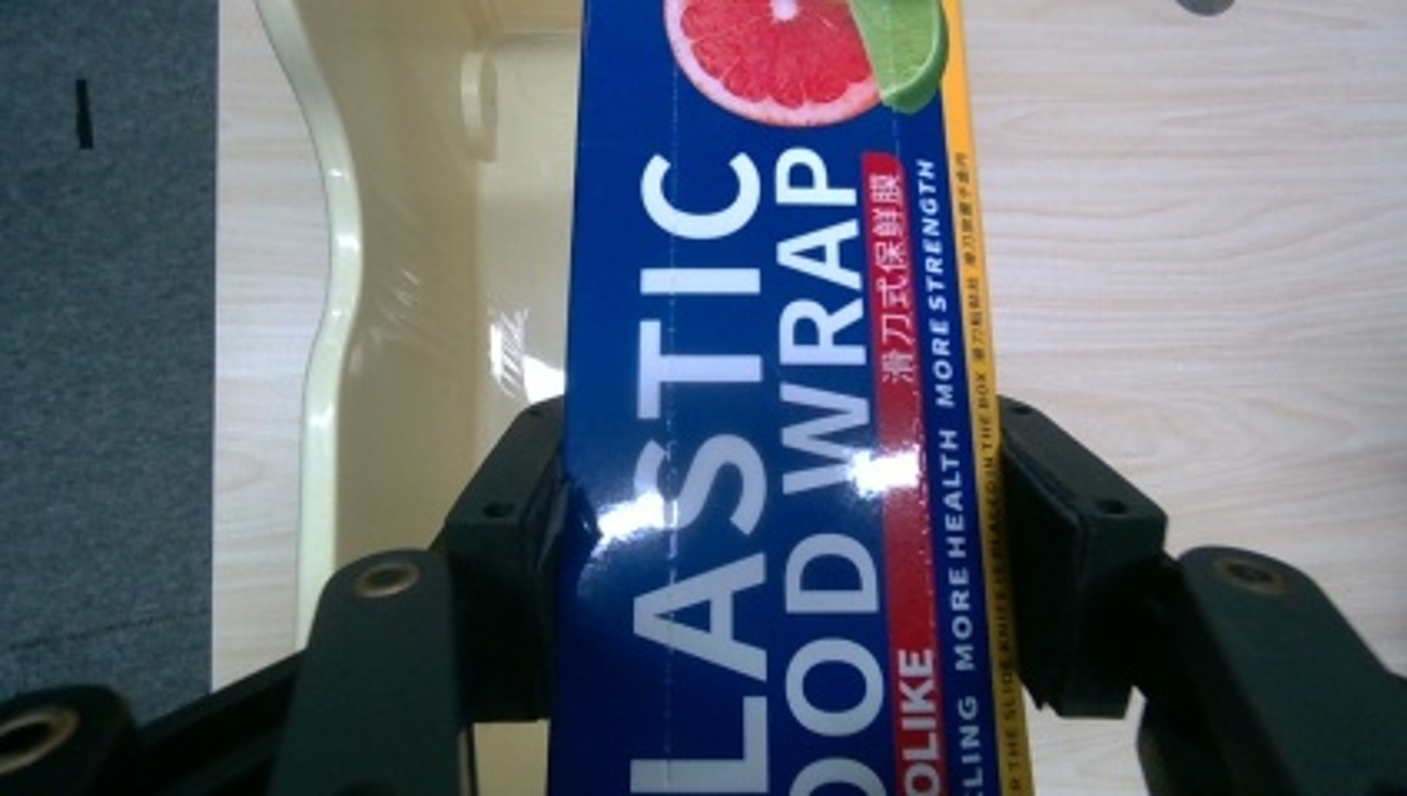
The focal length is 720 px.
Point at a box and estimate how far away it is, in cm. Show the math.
Pixel: (764, 412)
Opposite edges: (565, 398), (993, 398)
Size in the image = 993 - 565 = 428 px
Actual size ≈ 5.1 cm
Distance from the camera = focal length * actual size / size in the image = 720 * 5.1 / 428 = 8.6 cm
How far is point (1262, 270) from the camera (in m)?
0.412
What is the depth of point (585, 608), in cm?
7.9
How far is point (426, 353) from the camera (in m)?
0.284
